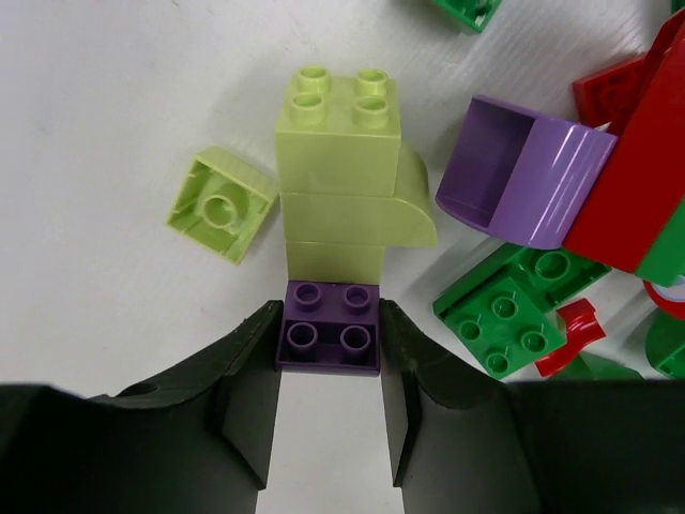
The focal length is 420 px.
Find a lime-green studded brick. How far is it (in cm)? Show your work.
Pixel: (227, 197)
Edge pixels: (199, 242), (244, 163)
Apparent size = sqrt((244 - 199)^2 + (242 - 163)^2) = 91 px
Real size ≈ 3.4 cm
Depth = focal length * real size / apparent size = 420 * 3.4 / 91 = 15.7 cm
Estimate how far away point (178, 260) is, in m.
0.19
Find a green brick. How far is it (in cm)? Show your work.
Pixel: (338, 127)
Edge pixels: (276, 128), (400, 134)
Apparent size = sqrt((400 - 276)^2 + (134 - 128)^2) = 124 px
Real size ≈ 3.3 cm
Depth = focal length * real size / apparent size = 420 * 3.3 / 124 = 11.2 cm
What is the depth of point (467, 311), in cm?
16.1
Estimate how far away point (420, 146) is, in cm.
15.8
